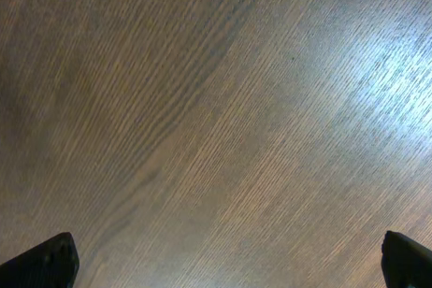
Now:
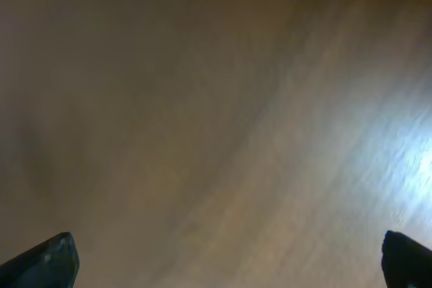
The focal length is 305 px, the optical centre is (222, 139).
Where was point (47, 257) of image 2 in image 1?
on the gripper
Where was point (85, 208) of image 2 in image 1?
out of view
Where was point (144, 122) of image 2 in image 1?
[45, 19]
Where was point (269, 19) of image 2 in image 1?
out of view
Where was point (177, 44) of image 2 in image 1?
out of view
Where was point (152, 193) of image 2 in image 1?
[78, 131]
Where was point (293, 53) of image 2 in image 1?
out of view
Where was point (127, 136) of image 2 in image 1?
[20, 44]
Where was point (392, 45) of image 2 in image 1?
out of view
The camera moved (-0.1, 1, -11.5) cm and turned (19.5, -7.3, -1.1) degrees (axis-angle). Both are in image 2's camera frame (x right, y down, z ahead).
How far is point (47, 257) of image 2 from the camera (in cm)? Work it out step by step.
In image 1: it moves with the camera, so can't triangulate
Depth by eye ≈ 8.0 cm
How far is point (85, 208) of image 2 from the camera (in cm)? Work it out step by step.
In image 1: out of view, so can't triangulate
Depth by eye ≈ 35.2 cm
